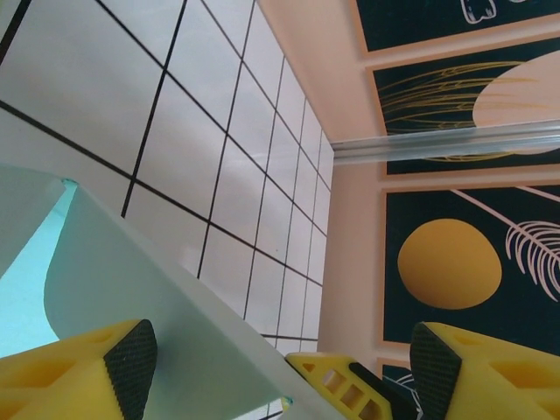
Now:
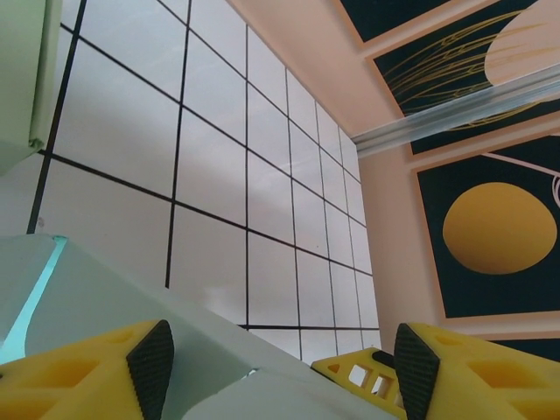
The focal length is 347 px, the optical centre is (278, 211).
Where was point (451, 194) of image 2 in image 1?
[413, 222]
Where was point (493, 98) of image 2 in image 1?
[473, 138]
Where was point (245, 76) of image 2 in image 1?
[241, 55]
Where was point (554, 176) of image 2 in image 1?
[510, 226]
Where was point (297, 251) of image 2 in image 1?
[255, 252]
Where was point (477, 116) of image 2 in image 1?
[455, 152]
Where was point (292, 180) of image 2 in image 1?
[266, 177]
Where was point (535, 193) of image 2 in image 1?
[490, 239]
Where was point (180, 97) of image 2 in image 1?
[166, 61]
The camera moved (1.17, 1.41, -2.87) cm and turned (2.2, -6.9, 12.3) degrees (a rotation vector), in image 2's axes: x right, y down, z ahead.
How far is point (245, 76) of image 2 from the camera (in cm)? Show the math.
In image 1: (241, 55)
Lens distortion: small
With the camera's turn undone = (241, 55) rotated by (-2.2, 6.9, -12.3) degrees = (253, 79)
Parallax in x = 253 - 245 = 8 px, too small to triangulate
Depth ≈ 44.1 cm
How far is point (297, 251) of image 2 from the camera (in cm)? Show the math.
In image 1: (255, 252)
Lens distortion: small
With the camera's turn undone = (255, 252) rotated by (-2.2, 6.9, -12.3) degrees = (307, 265)
Parallax in y = 265 - 251 = 14 px
Pixels from centre = 265 - 211 = 54 px
Depth = (focal length · move down - pixels from centre · move ahead) / parallax = (347 · 1.41 - 54 · (-2.87)) / 14 = (489.27 - (-154.98)) / 14 = 644.25 / 14 = 46.0 cm
